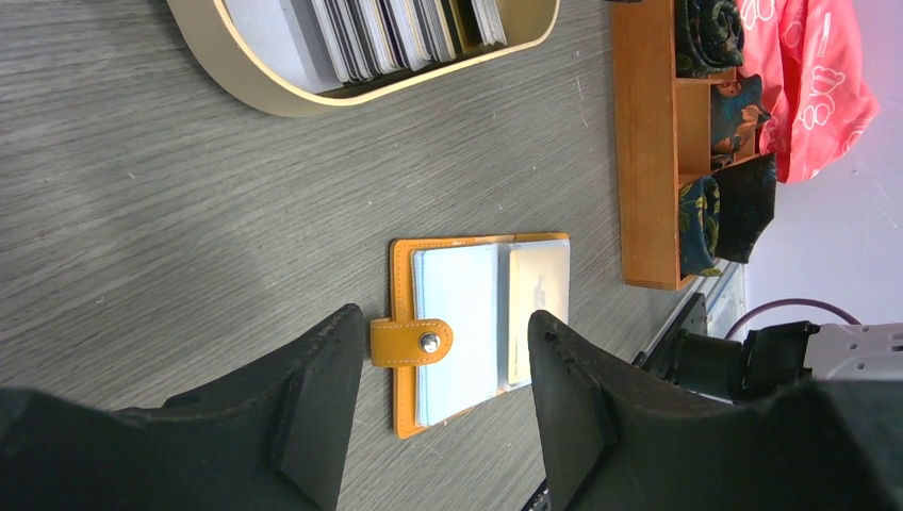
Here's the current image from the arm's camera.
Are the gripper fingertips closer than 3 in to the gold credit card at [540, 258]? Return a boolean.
False
